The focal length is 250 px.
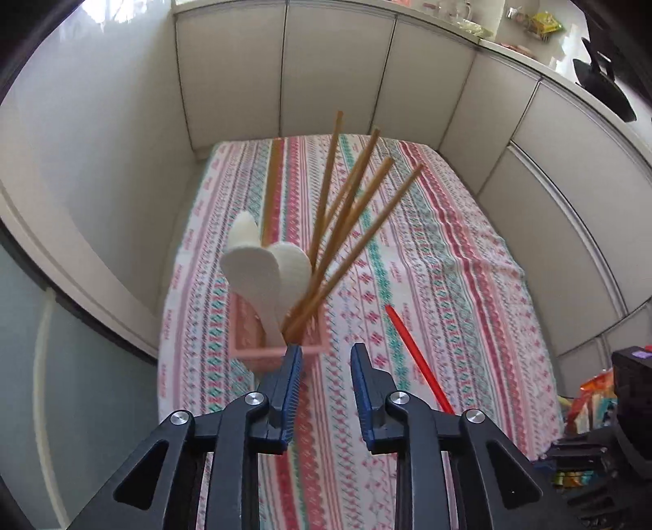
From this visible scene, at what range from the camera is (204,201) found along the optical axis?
1.289 ft

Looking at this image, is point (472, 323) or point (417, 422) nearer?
point (417, 422)

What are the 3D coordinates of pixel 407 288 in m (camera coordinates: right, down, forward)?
(0.114, 0.004, 0.346)

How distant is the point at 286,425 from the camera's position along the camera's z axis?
0.07 m

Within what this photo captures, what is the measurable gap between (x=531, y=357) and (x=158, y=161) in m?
1.06

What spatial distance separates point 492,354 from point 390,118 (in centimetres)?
106.3

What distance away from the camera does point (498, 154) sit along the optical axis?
727 mm

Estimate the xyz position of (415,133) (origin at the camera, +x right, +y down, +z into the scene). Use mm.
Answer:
(429, -745, 1008)

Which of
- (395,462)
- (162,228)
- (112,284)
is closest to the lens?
(395,462)

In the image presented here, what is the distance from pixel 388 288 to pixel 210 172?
0.41 metres

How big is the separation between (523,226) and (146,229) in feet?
4.07

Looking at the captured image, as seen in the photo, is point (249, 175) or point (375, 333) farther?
point (249, 175)

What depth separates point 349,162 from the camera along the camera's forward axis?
0.50m

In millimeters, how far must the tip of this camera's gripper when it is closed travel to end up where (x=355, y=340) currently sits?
176

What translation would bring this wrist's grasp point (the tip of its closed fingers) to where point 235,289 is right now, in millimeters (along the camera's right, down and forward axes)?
(-73, -32, 61)

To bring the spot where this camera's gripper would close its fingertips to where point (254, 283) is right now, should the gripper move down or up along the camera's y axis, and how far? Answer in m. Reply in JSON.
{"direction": "up", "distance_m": 0.037}

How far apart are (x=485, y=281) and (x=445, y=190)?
0.797 ft

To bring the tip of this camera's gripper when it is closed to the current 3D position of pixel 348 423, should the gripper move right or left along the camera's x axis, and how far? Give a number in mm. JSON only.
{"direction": "right", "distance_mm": 24}

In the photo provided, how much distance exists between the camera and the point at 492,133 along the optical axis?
28.15 inches

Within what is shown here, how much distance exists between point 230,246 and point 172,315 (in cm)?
18.3

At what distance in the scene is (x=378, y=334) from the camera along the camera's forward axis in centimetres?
30.7

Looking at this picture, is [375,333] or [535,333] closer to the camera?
[375,333]

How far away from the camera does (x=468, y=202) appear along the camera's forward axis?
48.8 cm

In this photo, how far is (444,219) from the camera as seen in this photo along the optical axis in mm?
445

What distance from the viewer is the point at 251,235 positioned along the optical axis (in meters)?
0.18

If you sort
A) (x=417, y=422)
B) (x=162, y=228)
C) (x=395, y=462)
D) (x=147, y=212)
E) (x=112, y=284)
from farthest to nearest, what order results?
1. (x=162, y=228)
2. (x=147, y=212)
3. (x=112, y=284)
4. (x=395, y=462)
5. (x=417, y=422)

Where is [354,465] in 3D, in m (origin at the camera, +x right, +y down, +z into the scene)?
(0.030, 0.197, 0.223)
